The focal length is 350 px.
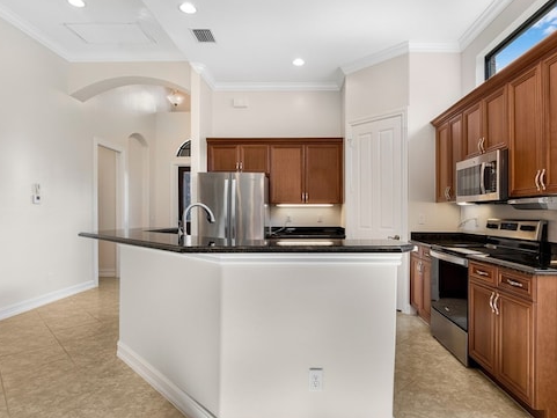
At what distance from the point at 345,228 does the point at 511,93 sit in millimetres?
2671

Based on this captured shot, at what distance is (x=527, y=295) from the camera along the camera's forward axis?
6.35 feet

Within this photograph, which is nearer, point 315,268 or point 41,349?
point 315,268

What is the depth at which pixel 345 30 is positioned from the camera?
12.4ft

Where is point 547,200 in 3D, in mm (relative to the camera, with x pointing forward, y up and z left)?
(2276, 55, -1829)

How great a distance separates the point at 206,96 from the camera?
518 cm

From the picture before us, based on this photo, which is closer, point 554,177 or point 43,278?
point 554,177

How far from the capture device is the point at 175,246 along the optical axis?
1.86 meters

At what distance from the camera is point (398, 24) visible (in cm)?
362

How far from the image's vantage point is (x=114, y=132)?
19.8 ft

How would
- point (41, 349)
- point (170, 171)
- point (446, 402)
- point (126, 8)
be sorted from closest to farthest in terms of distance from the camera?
point (446, 402), point (41, 349), point (126, 8), point (170, 171)

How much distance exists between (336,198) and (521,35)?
9.16ft

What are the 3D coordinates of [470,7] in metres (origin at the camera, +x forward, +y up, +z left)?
(3.30, 1.95, -1.87)

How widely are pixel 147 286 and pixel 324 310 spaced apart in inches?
55.8

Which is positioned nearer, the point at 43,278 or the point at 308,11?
the point at 308,11

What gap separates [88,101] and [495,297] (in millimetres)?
5826

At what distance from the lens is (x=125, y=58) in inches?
198

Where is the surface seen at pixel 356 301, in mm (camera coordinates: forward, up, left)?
(1812, -487, -411)

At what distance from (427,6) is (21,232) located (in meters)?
5.11

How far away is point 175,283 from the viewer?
2.24m

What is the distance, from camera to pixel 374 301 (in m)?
1.80

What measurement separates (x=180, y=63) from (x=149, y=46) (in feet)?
1.41

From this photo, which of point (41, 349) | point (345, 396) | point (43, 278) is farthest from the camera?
point (43, 278)
